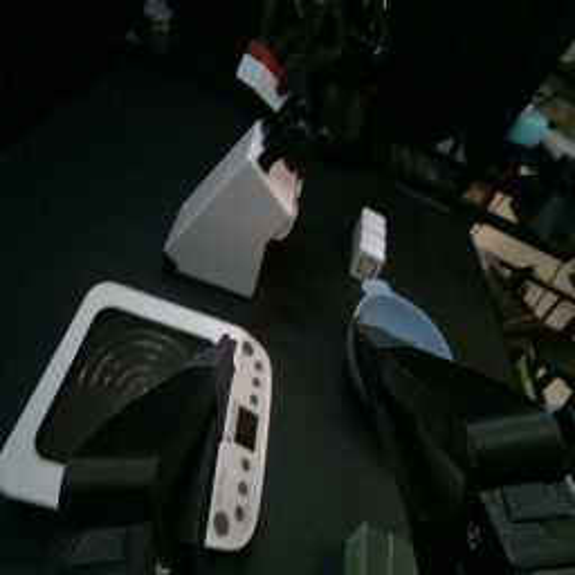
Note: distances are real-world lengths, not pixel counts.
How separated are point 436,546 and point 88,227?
44.4 cm

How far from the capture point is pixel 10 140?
1.525ft

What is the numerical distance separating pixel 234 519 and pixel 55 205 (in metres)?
0.357

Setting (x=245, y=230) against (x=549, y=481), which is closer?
(x=549, y=481)

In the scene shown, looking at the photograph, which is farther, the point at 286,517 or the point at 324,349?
the point at 324,349

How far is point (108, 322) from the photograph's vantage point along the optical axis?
0.320m

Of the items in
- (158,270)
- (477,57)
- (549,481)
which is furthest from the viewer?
(477,57)

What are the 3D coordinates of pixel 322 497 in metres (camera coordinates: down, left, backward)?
(0.146, -0.031, -0.328)

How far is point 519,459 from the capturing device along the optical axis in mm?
72

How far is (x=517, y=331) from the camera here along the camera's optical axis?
92.6 cm

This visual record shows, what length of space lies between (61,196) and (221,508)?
1.176 feet

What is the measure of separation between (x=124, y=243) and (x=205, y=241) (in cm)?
11.4

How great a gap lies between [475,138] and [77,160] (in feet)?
3.167

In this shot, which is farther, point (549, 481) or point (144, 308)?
point (144, 308)

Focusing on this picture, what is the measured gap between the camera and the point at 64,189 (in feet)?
1.460

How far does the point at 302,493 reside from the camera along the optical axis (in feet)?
1.062

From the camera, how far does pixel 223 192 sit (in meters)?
0.356

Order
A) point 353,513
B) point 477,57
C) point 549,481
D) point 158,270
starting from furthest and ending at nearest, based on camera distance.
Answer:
1. point 477,57
2. point 158,270
3. point 353,513
4. point 549,481

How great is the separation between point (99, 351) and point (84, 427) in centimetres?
5.3

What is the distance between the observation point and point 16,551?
23.9 cm

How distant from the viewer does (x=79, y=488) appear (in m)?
0.069

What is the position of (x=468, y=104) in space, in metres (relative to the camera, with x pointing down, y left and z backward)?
(-0.380, -0.489, -0.952)

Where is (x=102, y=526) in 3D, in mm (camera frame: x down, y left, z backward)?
(35, 37, -68)
